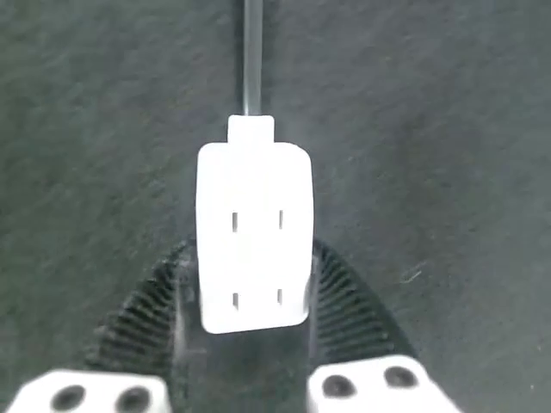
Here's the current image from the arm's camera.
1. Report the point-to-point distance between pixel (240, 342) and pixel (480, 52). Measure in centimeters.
around 11.3 cm
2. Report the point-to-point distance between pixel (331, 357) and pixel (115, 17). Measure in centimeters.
around 8.9 cm
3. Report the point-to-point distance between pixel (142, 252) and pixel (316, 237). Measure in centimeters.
around 5.1 cm
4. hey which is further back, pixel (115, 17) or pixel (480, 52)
pixel (480, 52)
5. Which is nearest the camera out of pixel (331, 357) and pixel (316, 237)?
pixel (331, 357)
